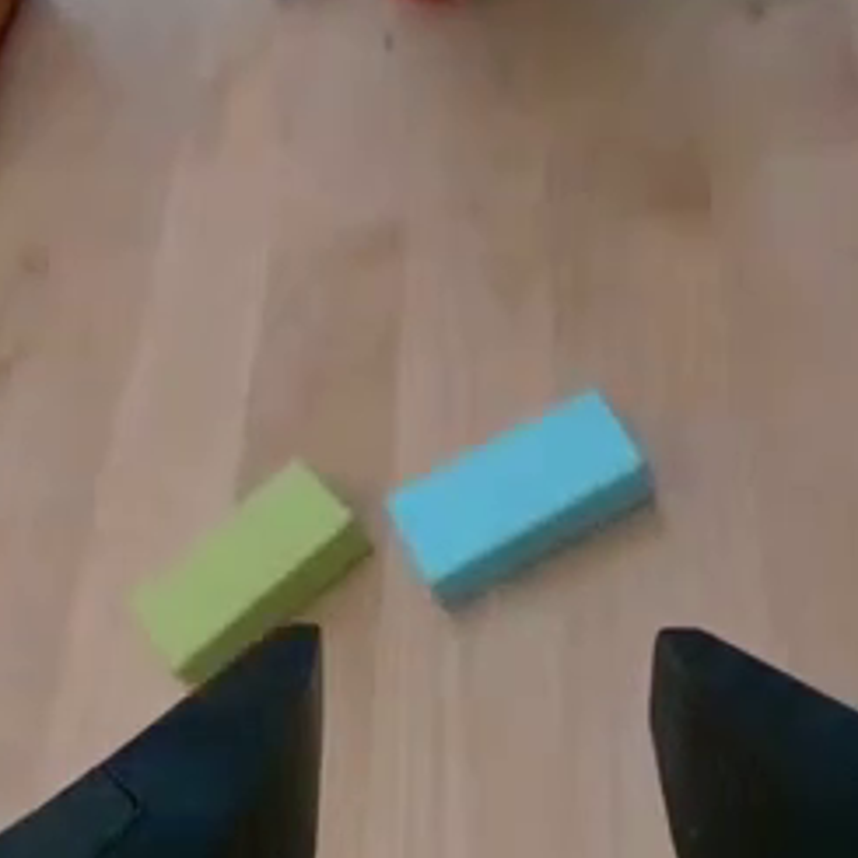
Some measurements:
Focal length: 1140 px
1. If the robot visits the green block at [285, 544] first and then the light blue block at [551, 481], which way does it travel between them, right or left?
right
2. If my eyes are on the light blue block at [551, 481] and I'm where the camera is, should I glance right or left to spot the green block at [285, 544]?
left
